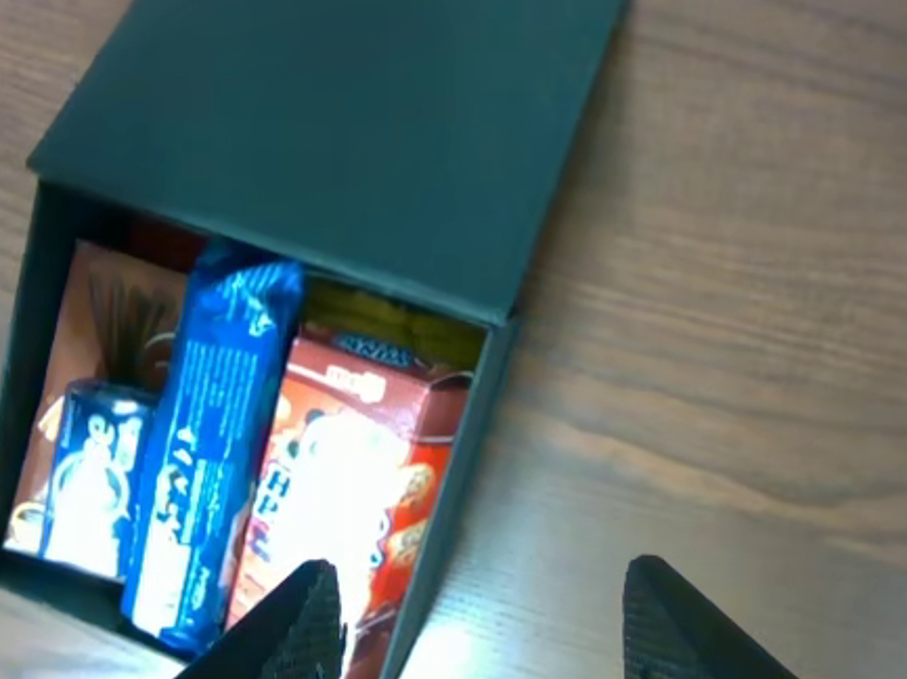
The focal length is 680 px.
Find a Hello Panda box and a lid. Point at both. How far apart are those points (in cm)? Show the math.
Hello Panda box: at (369, 407), depth ≈ 25.9 cm
Lid: at (334, 122), depth ≈ 27.0 cm
Difference across the image ≈ 11.4 cm
Depth difference = 27.0 − 25.9 = 1.1 cm
Straight-line distance = √(difference across the image² + depth difference²) = √(11.4² + 1.1²) = 11.5 cm
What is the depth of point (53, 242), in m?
0.285
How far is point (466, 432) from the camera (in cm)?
28.9
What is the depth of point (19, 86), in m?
0.354
